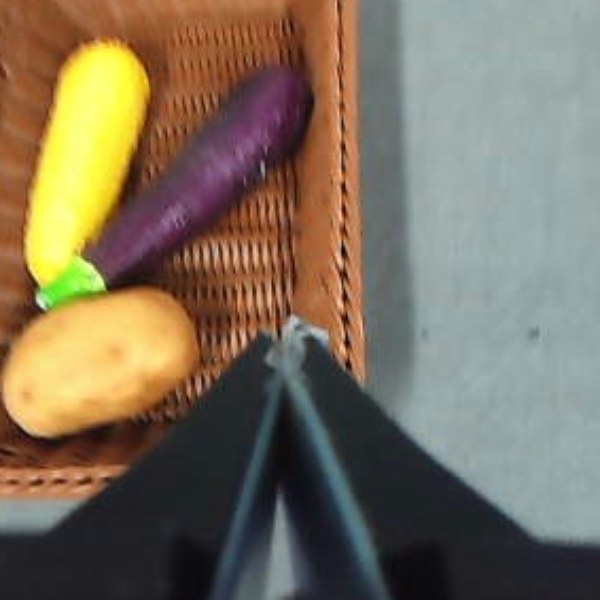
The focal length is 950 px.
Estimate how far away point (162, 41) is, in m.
0.536
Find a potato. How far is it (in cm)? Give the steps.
Position in the image: (96, 361)
Opposite edges: (3, 385), (193, 333)
Size in pixels = √((193 - 3)² + (385 - 333)²) = 197 px
True size ≈ 8.4 cm
Depth = focal length × true size / size in pixels = 950 × 8.4 / 197 = 40.5 cm
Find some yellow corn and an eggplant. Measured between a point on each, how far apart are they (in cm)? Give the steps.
Yellow corn: pixel (100, 98), depth ≈ 47.8 cm
Eggplant: pixel (261, 119), depth ≈ 46.4 cm
Gap across the image ≈ 8.2 cm
Depth gap = 47.8 - 46.4 = 1.4 cm
Straight-line distance = √(gap across the image² + depth gap²) = √(8.2² + 1.4²) = 8.3 cm
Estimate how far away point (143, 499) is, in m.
0.084
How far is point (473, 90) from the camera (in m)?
0.518
